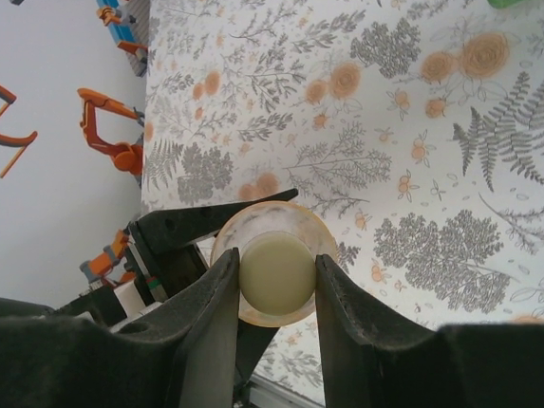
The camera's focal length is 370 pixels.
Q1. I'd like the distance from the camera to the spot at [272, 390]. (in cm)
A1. That's 49.0 cm.

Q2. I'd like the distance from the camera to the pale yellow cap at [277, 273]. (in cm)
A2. That's 13.3 cm.

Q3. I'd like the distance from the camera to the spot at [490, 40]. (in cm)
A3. That's 32.0 cm.

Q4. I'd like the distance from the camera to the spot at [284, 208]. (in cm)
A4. That's 16.3 cm.

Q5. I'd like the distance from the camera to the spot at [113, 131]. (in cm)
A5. That's 79.7 cm.

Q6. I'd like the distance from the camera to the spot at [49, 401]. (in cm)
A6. That's 3.0 cm.

